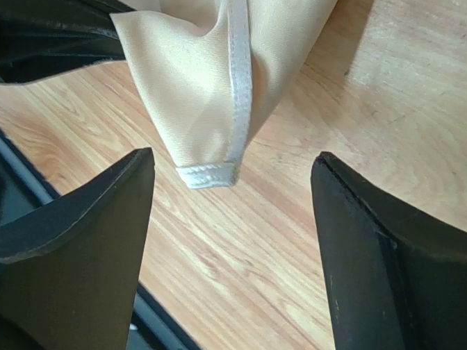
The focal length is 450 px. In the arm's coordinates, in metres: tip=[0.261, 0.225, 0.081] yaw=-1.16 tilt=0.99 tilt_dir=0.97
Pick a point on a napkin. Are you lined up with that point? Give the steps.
Napkin: pixel (209, 164)
Going straight down, the gripper lands at: (324, 137)
Gap right in the image ≈ -0.016 m
Gap up in the image ≈ -0.005 m
Image right, in the arm's axes = (cos(yaw), sin(yaw)) = (cos(-1.16), sin(-1.16)) = (0.399, -0.917)
Image up, in the arm's axes = (-sin(yaw), cos(yaw)) = (0.917, 0.399)
Move = gap right × image right + gap up × image up = -0.016 × (0.399, -0.917) + (-0.005) × (0.917, 0.399) = (-0.011, 0.013) m
Target = tip + move = (0.261, 0.225) + (-0.011, 0.013) = (0.250, 0.238) m
Length of the move = √((-0.011)² + 0.013²) = 0.017 m
Lined up (within 0.02 m)? 0.017 < 0.02, so yes
